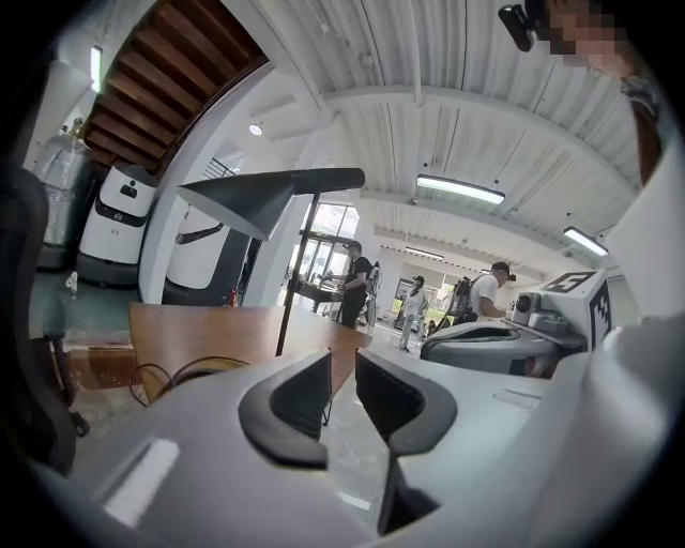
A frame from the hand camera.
What depth would a depth sensor at the camera report for the spot at pixel (309, 321)? [meters] 0.95 meters
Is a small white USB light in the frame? Nope
For this image, is the table at (214, 331) less than 0.2 meters away from the camera? Nope
